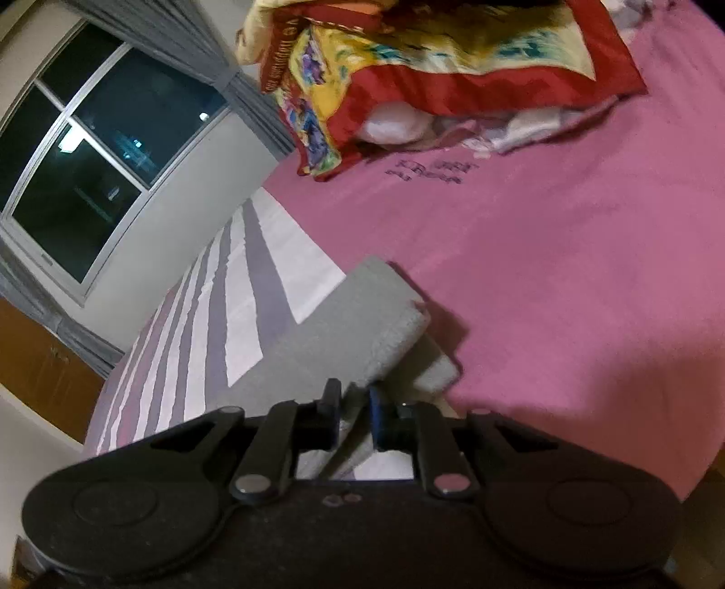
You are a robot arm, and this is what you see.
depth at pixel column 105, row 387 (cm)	116
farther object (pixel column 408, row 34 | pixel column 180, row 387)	pixel column 180, row 387
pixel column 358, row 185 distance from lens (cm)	44
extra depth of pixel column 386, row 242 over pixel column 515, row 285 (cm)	12
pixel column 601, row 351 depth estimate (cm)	11
